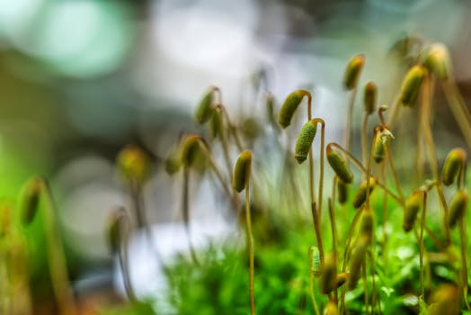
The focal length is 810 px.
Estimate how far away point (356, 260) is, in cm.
4.8
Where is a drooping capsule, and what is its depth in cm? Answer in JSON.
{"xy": [305, 140], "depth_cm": 5.1}
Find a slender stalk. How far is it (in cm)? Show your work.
Location: (433, 153)
Edge pixels: (424, 77), (448, 243)
Apparent size = √((448 - 424)² + (243 - 77)²) = 168 px
True size ≈ 1.3 cm
Distance from the camera = focal length · true size / apparent size = 810 · 1.3 / 168 = 6.3 cm
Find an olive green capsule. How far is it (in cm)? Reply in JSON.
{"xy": [357, 262], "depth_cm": 4.8}
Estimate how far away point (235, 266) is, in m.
0.069
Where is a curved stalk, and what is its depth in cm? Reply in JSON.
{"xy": [365, 172], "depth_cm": 5.5}
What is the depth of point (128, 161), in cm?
7.3
